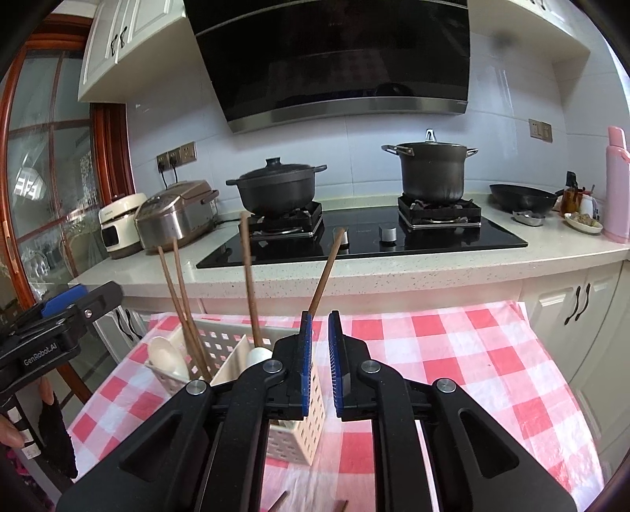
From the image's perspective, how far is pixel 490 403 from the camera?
21.5cm

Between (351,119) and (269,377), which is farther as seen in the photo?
(351,119)

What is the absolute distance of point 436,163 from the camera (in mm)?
525

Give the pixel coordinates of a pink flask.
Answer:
(616, 184)

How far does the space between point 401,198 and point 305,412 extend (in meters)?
0.739

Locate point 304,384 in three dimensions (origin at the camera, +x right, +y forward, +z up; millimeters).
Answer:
(-4, 73, -41)

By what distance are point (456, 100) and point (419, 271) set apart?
0.719 meters

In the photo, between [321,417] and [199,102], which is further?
[199,102]

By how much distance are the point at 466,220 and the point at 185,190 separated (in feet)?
2.900

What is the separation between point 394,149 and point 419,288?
38.5cm

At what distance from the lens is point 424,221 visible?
57.9 cm

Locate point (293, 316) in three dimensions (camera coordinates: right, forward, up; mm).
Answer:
(-46, 479, -111)

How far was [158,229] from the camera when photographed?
684 mm

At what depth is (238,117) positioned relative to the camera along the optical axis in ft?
2.489

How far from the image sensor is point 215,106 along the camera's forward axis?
2.787 ft

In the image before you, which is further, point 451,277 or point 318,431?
point 451,277

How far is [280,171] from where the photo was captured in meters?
0.602

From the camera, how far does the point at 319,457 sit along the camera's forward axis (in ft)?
0.683
